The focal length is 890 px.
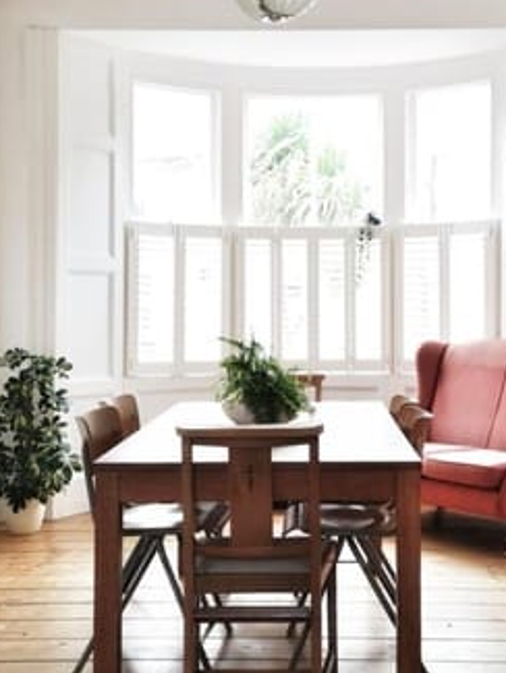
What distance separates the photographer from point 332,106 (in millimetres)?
6022

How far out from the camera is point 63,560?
4.40 m

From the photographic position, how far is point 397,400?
3.80 metres

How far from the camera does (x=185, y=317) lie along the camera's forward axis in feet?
19.0

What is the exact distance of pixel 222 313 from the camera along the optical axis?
5.85 m

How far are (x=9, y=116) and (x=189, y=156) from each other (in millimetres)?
1247

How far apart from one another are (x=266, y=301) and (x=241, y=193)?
75 centimetres

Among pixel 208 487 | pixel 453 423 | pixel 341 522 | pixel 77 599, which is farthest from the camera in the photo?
pixel 453 423

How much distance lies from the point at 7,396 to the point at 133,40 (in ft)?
7.42

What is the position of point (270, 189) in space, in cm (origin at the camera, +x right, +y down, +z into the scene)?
(12, -100, 599)

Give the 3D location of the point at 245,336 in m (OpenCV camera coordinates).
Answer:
(-0.04, 0.00, 5.83)

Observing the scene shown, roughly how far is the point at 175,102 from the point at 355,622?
3.77 m

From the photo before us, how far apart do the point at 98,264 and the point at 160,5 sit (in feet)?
5.11

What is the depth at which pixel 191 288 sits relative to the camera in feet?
19.1

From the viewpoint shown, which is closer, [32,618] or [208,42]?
[32,618]

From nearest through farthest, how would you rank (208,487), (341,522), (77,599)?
1. (208,487)
2. (341,522)
3. (77,599)

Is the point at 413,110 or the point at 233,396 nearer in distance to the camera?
the point at 233,396

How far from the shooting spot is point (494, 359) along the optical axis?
16.6 feet

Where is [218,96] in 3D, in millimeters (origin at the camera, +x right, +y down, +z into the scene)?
(-225, -1623, 5974)

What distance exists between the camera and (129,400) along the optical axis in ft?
12.2

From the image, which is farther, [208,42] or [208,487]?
[208,42]

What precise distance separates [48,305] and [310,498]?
123 inches

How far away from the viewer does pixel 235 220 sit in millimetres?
5934
